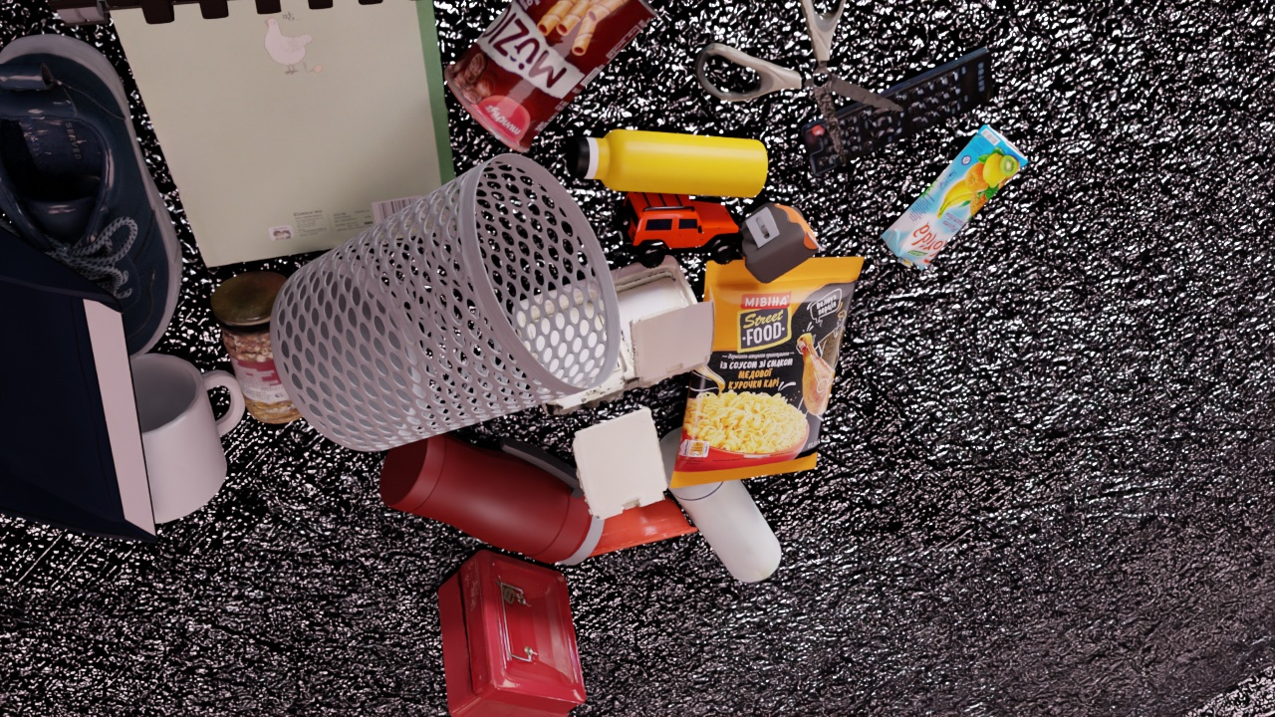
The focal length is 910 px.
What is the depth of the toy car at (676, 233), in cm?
70.1
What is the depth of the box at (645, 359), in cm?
67.4
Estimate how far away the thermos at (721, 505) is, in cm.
95.7
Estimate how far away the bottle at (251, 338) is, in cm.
67.3
